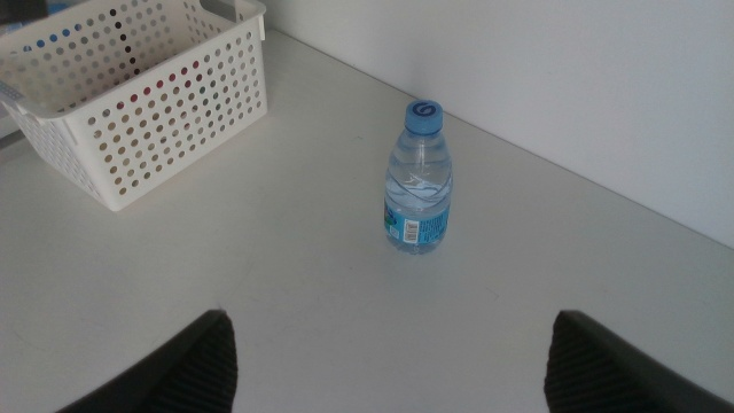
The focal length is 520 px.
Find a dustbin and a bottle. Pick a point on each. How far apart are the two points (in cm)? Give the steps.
Dustbin: pixel (137, 109), depth ≈ 52.6 cm
Bottle: pixel (418, 182), depth ≈ 45.6 cm
Difference in the image plane ≈ 28.7 cm
Depth difference = 52.6 − 45.6 = 7.0 cm
Total distance = √(difference in the image plane² + depth difference²) = √(28.7² + 7.0²) = 29.5 cm
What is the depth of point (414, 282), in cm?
50.9
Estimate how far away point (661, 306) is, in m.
0.487
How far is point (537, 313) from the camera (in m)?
0.483
